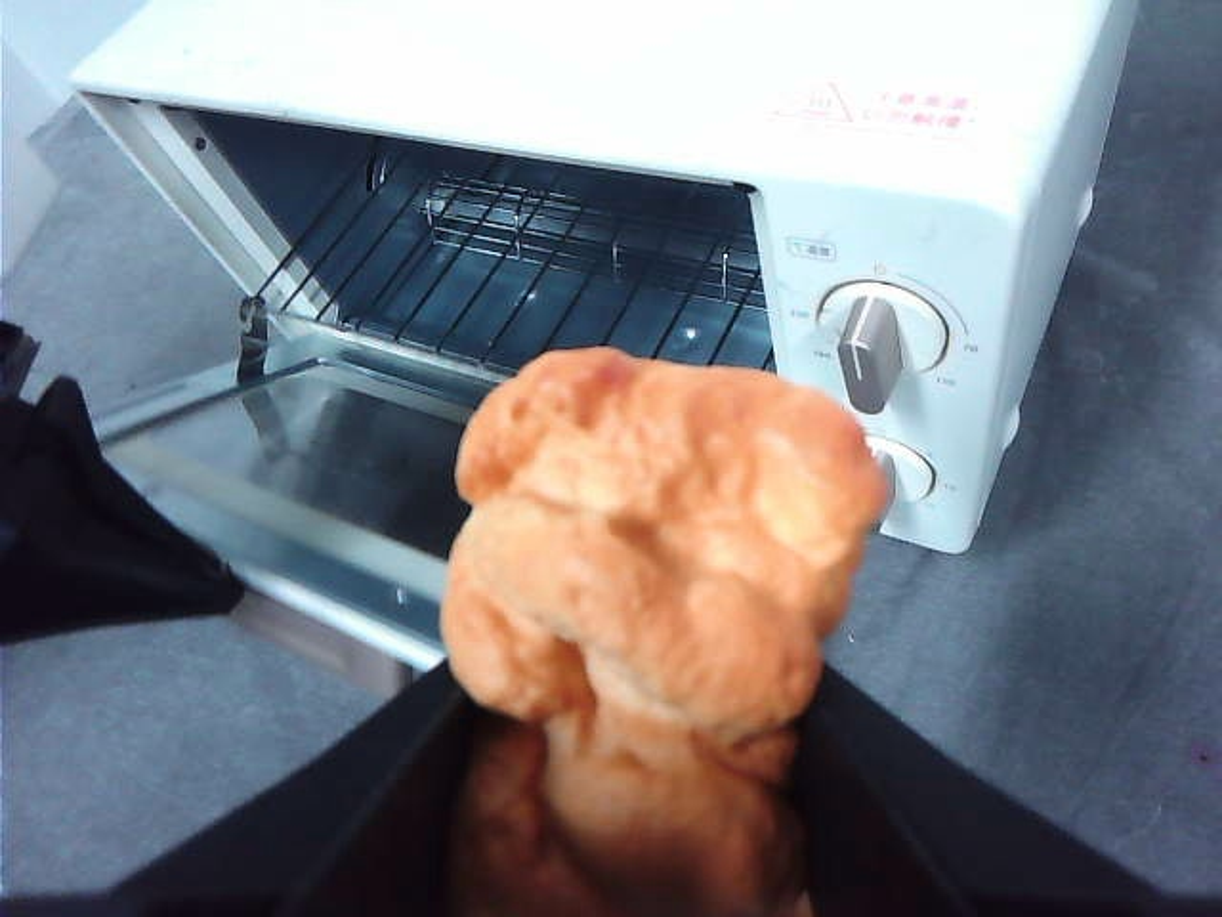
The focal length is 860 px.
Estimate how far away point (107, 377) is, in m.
0.569
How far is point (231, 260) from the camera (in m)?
0.428
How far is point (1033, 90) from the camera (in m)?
0.209
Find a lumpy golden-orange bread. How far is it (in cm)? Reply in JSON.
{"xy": [655, 554], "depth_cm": 9.0}
